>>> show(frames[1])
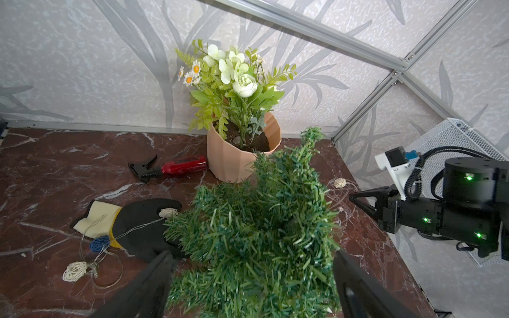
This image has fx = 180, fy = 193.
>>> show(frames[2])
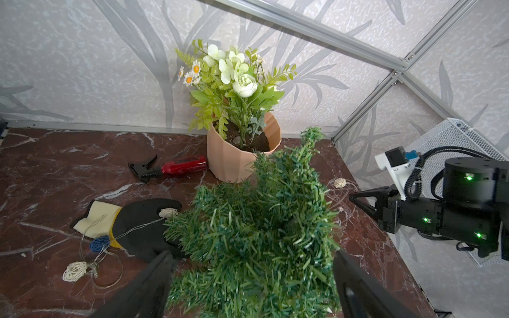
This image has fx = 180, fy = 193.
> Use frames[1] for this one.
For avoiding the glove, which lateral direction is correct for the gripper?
right
